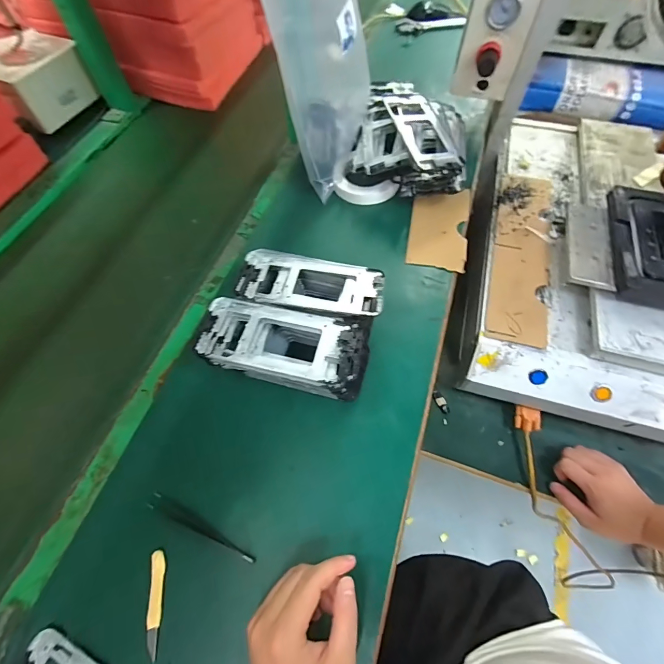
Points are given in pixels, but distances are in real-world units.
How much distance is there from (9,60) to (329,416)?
0.857 meters

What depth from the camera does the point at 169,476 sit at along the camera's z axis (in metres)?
0.388

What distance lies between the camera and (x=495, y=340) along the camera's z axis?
47.8 cm

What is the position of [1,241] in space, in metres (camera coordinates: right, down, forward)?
(-0.545, -0.149, 0.587)

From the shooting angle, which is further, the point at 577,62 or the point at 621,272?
the point at 577,62

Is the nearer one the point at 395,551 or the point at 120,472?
the point at 395,551

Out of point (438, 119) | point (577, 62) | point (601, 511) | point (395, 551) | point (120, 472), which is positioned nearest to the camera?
point (395, 551)

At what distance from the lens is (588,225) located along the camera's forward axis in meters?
0.529

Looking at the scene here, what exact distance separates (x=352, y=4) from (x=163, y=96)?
1.576 feet

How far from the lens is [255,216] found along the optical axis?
578mm

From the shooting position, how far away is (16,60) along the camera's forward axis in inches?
25.40

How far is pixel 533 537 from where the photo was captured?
1.000 metres

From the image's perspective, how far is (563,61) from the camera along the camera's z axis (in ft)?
3.289

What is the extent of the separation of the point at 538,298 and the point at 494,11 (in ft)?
1.362

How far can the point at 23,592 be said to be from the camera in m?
0.335

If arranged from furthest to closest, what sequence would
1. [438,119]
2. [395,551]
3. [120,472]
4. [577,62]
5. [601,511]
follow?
[577,62], [438,119], [601,511], [120,472], [395,551]

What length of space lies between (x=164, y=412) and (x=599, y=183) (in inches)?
29.39

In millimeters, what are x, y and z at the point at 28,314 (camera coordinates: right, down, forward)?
(-442, -25, 518)

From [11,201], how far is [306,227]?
1.694ft

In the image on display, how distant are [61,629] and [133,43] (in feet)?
2.981

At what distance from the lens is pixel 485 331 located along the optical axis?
0.487m

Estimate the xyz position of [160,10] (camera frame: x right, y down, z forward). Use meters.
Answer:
(-0.320, -0.600, 0.664)
